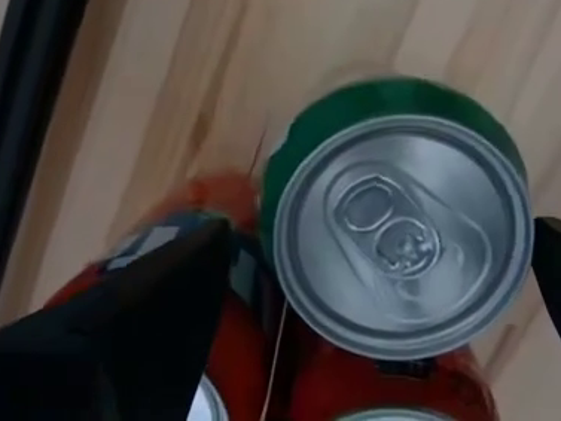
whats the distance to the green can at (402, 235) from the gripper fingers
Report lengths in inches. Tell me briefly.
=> Approximately 0.4 inches.
